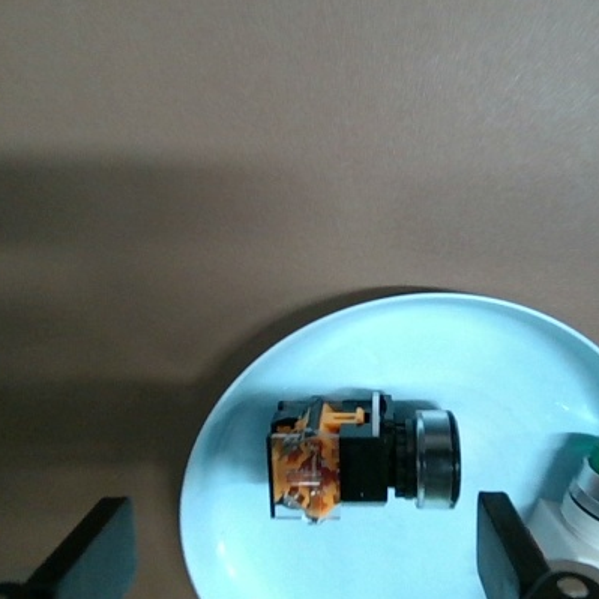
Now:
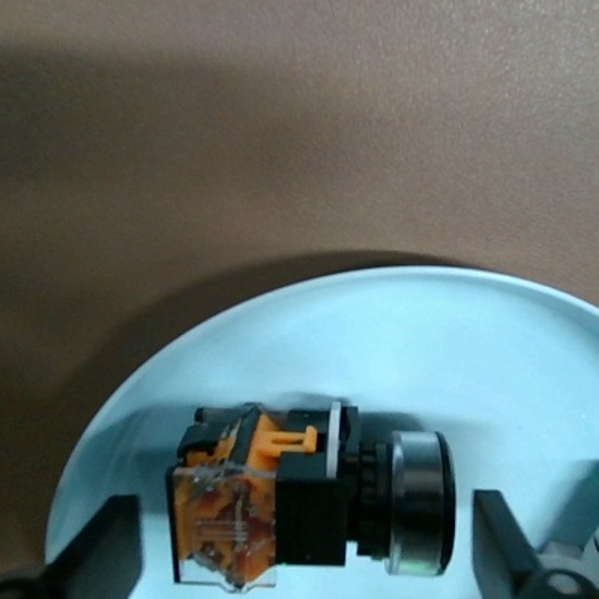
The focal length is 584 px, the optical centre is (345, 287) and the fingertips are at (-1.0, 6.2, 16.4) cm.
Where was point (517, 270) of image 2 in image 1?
[497, 295]
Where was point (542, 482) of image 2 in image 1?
[528, 450]
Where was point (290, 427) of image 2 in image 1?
[345, 409]
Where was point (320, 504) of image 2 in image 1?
[369, 456]
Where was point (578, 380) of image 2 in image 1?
[547, 373]
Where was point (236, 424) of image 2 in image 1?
[307, 409]
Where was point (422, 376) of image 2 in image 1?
[436, 373]
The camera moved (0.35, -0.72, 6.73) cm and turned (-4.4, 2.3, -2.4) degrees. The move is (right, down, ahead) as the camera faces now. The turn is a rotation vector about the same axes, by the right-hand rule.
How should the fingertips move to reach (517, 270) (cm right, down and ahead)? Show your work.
In image 1: (497, 295)
Lens distortion: small
Without the rotation = (497, 295) rotated by (4.4, -2.3, 2.4) degrees = (473, 256)
Disparity in x = 473 − 517 = -44 px
Pixels from centre = 473 − 345 = 128 px
Depth = (focal length × move right − pixels from centre × move ahead) ÷ disparity = (584 × 0.35 − 128 × 6.73) ÷ (-44) = (204.4 − 861.44) ÷ (-44) = -657.04 ÷ (-44) = 14.9 cm
Right of the camera = (x − centre x) × depth ÷ focal length = (517 − 345) × 14.9 ÷ 584 = 4.4 cm
Down from the camera = (y − centre y) × depth ÷ focal length = (270 − 287) × 14.9 ÷ 584 = -0.4 cm
Offset = (right, down, depth) − fingertips = (4.4, -0.4, 14.9) − (-1.0, 6.2, 16.4) = (5.4, -6.6, -1.5) cm
Would closing now pinch that exact spot? no
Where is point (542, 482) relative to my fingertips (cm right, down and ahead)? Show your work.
In image 1: (528, 450)
Lens distortion: small
Without the rotation = (528, 450) rotated by (4.4, -2.3, 2.4) degrees = (494, 408)
Disparity in y = 408 − 482 = -74 px
Pixels from centre = 408 − 287 = 121 px
Depth = (focal length × move down − pixels from centre × move ahead) ÷ disparity = (584 × (-0.72) − 121 × 6.73) ÷ (-74) = (-420.48 − 814.33) ÷ (-74) = -1234.81 ÷ (-74) = 16.7 cm
Right of the camera = (x − centre x) × depth ÷ focal length = (542 − 345) × 16.7 ÷ 584 = 5.6 cm
Down from the camera = (y − centre y) × depth ÷ focal length = (482 − 287) × 16.7 ÷ 584 = 5.6 cm
Offset = (right, down, depth) − fingertips = (5.6, 5.6, 16.7) − (-1.0, 6.2, 16.4) = (6.6, -0.6, 0.3) cm
Would closing now pinch that exact spot? no
